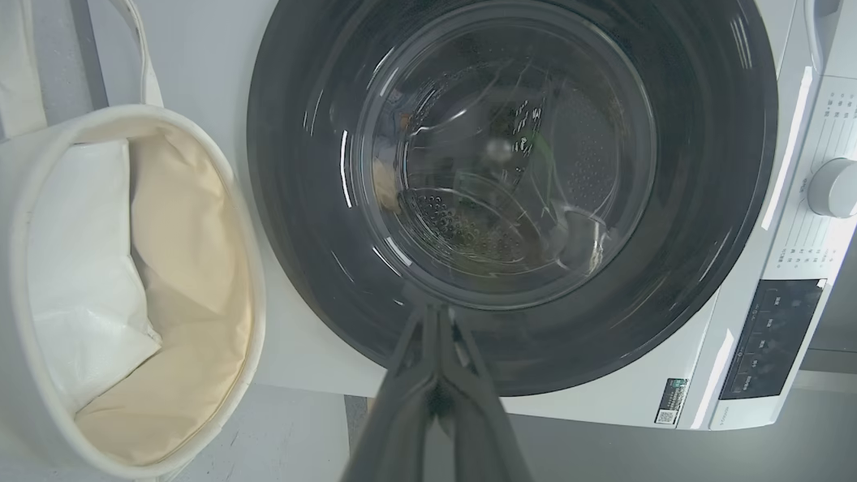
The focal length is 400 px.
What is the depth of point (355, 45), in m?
0.374
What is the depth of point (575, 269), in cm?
43.5
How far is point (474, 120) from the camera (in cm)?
42.7
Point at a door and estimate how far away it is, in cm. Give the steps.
Location: (702, 153)
Endpoints: (256, 193), (763, 193)
Size in the image = 763 - 256 = 507 px
True size: about 48.6 cm
Distance from the camera = focal length * true size / size in the image = 400 * 48.6 / 507 = 38.3 cm
